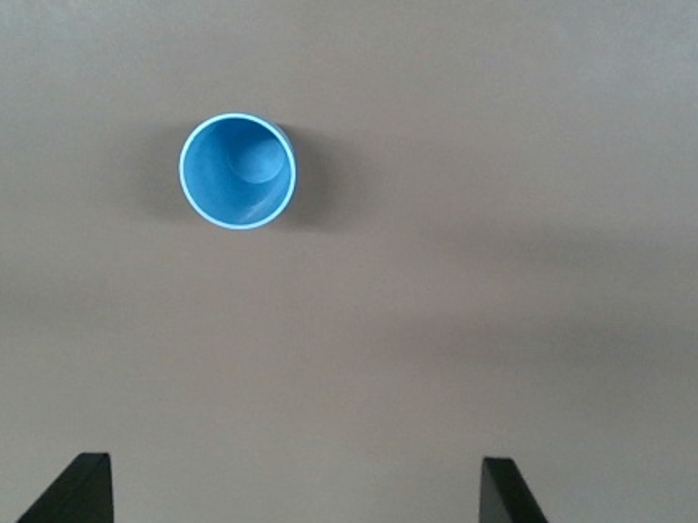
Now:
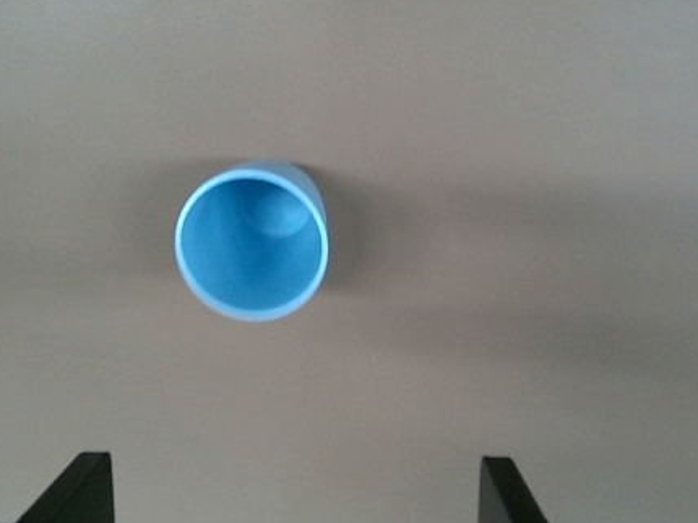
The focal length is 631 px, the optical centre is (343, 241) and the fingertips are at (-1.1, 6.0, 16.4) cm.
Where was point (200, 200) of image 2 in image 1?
[198, 137]
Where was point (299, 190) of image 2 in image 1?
[279, 134]
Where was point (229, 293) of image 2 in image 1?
[223, 214]
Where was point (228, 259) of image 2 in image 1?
[220, 191]
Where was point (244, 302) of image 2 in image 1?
[235, 221]
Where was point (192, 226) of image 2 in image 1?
[192, 157]
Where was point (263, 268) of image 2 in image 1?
[249, 201]
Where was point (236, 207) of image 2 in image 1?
[224, 155]
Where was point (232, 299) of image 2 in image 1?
[226, 218]
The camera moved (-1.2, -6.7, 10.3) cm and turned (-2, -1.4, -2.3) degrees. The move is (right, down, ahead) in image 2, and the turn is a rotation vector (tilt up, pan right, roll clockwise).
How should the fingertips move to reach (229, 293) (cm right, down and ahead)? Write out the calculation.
Same point in image 1: (223, 214)
Lens distortion: small
Without the rotation = (223, 214) rotated by (2, 1.4, 2.3) degrees = (240, 188)
Disparity in y = 188 − 293 = -105 px
Pixels from centre = 188 − 241 = -53 px
Depth = (focal length × move down − pixels from centre × move ahead) ÷ disparity = (631 × (-6.7) − (-53) × 10.3) ÷ (-105) = (-4227.7 − (-545.9)) ÷ (-105) = -3681.8 ÷ (-105) = 35.1 cm
Right of the camera = (x − centre x) × depth ÷ focal length = (229 − 343) × 35.1 ÷ 631 = -6.3 cm
Down from the camera = (y − centre y) × depth ÷ focal length = (293 − 241) × 35.1 ÷ 631 = 2.9 cm
From the fingertips = (right, down, depth) − fingertips = (-6.3, 2.9, 35.1) − (-1.1, 6.0, 16.4) = (-5.2, -3.1, 18.7) cm
Between the fingers? no
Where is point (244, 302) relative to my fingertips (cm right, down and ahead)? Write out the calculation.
Same point in image 1: (235, 221)
Lens distortion: small
Without the rotation = (235, 221) rotated by (2, 1.4, 2.3) degrees = (252, 195)
Disparity in y = 195 − 302 = -107 px
Pixels from centre = 195 − 241 = -46 px
Depth = (focal length × move down − pixels from centre × move ahead) ÷ disparity = (631 × (-6.7) − (-46) × 10.3) ÷ (-107) = (-4227.7 − (-473.8)) ÷ (-107) = -3753.9 ÷ (-107) = 35.1 cm
Right of the camera = (x − centre x) × depth ÷ focal length = (244 − 343) × 35.1 ÷ 631 = -5.5 cm
Down from the camera = (y − centre y) × depth ÷ focal length = (302 − 241) × 35.1 ÷ 631 = 3.4 cm
From the fingertips = (right, down, depth) − fingertips = (-5.5, 3.4, 35.1) − (-1.1, 6.0, 16.4) = (-4.4, -2.6, 18.7) cm
Between the fingers? no
